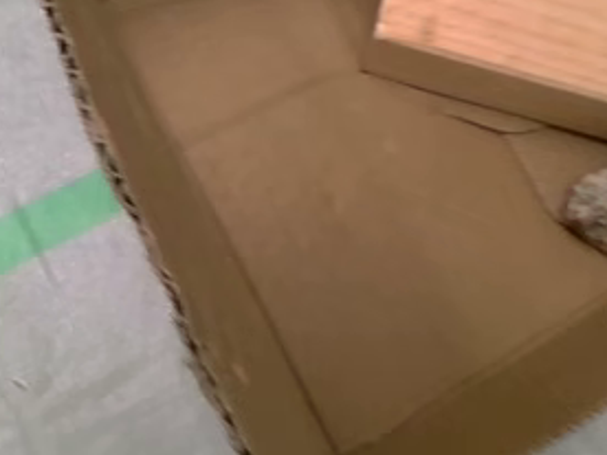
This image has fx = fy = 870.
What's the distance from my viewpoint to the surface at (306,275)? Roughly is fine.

32 cm.

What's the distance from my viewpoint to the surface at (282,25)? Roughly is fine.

34 cm.

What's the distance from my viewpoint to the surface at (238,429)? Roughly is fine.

14 cm.

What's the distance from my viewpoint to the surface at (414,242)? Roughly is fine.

33 cm.

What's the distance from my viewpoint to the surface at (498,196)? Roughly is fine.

34 cm.

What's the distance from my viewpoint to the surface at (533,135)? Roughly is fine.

35 cm.

